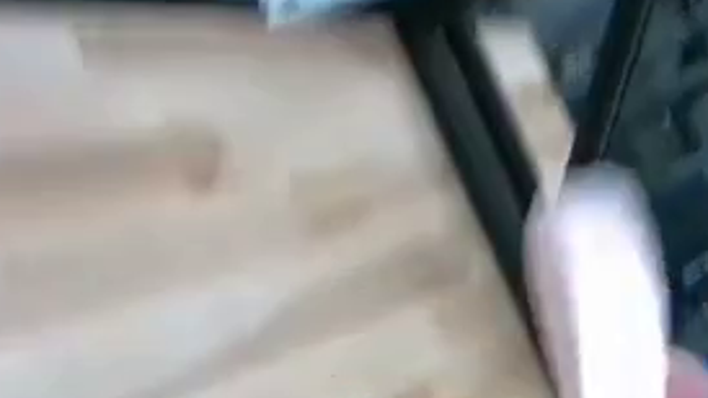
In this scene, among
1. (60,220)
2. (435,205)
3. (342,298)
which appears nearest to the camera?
(60,220)

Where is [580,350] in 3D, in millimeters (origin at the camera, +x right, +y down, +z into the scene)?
(71, 47, 253)

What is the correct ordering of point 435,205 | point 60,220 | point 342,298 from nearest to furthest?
point 60,220 < point 342,298 < point 435,205

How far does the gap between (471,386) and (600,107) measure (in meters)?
0.193

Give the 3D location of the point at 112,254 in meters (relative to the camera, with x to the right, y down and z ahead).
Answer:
(-0.104, 0.026, 0.403)

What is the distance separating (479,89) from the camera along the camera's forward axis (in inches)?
24.64

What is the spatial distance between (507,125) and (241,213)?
0.249 m

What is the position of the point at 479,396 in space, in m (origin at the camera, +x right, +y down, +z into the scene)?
(0.079, 0.124, 0.517)

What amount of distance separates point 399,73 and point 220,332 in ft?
0.828

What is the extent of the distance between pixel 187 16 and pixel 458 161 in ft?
0.671

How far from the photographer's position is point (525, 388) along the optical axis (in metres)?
0.548

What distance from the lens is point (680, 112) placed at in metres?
2.464

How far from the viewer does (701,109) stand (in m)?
2.444

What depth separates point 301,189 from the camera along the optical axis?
1.617 ft

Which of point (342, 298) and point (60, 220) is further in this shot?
point (342, 298)

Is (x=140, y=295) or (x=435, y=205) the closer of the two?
(x=140, y=295)

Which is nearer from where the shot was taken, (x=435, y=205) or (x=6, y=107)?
(x=6, y=107)

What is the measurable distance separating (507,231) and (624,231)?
337 mm

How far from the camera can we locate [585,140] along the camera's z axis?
1.741ft

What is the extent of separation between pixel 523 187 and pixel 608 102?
0.116 m

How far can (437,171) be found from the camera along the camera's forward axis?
22.96 inches

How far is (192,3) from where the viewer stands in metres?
0.497

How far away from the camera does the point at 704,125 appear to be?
7.997ft
